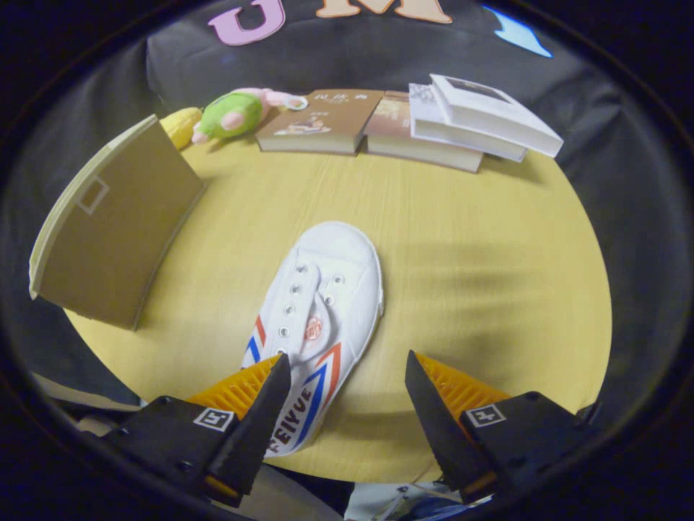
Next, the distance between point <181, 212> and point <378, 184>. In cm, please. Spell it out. twenty-eight centimetres
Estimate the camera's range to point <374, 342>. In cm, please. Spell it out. nineteen centimetres
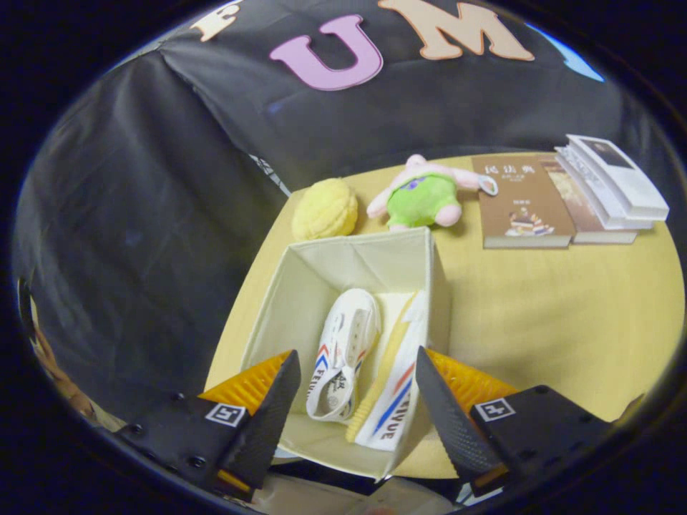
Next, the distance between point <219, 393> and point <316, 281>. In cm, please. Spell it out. twenty-eight centimetres
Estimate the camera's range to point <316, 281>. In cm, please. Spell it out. thirty-five centimetres
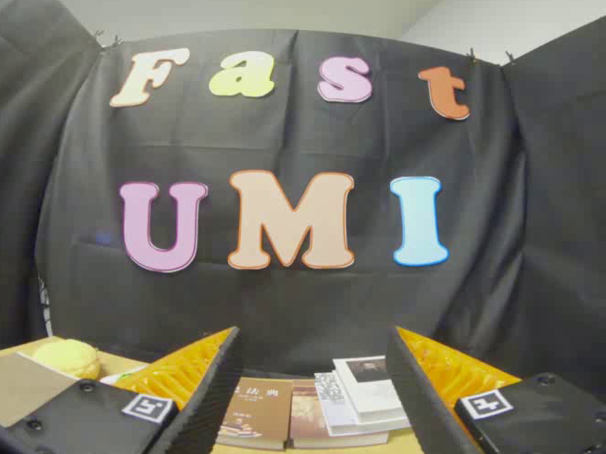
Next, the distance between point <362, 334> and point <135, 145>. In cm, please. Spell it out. one hundred two centimetres
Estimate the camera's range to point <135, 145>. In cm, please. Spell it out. eighty-eight centimetres
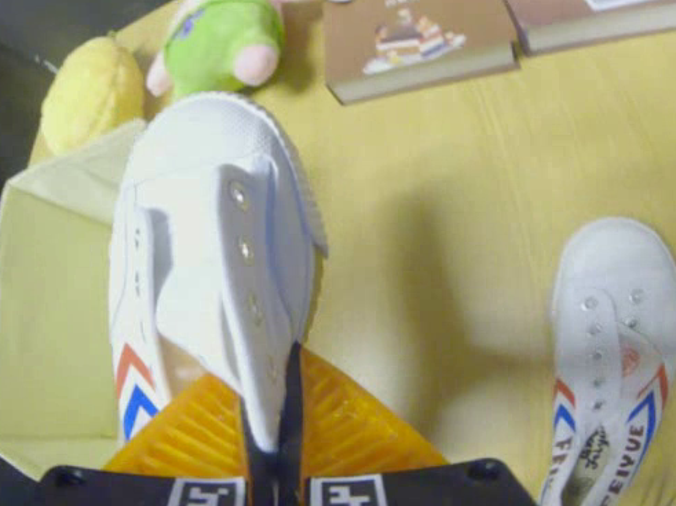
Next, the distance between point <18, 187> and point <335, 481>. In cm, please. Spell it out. thirty-eight centimetres
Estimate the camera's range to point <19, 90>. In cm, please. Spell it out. seventy-three centimetres
